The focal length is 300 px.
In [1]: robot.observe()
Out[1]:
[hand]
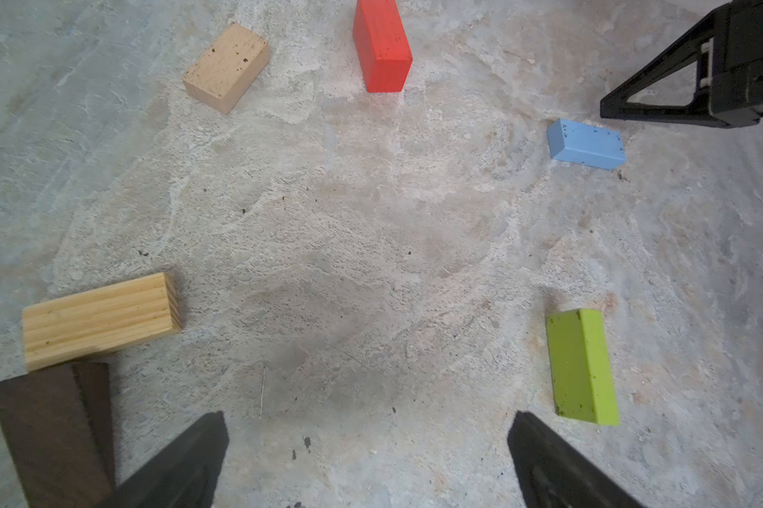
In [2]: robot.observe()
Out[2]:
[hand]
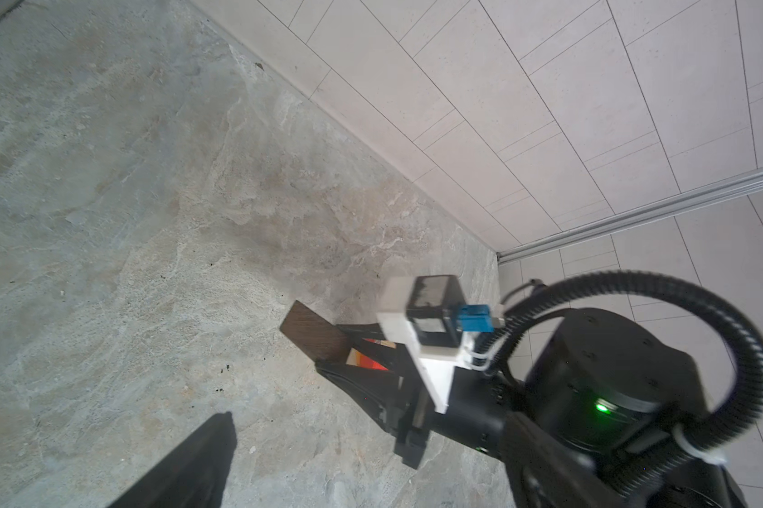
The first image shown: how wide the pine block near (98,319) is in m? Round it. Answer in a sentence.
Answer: My estimate is 0.03 meters.
